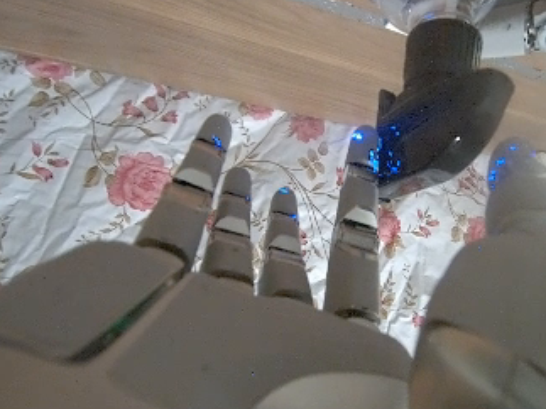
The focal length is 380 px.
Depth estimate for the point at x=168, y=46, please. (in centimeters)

50.5 centimeters or so.

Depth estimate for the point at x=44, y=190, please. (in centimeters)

56.1 centimeters or so.

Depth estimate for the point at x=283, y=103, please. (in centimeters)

61.4 centimeters or so.

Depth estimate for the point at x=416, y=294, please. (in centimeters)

59.3 centimeters or so.

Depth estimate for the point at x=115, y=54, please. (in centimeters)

54.2 centimeters or so.

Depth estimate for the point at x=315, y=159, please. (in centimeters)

63.2 centimeters or so.

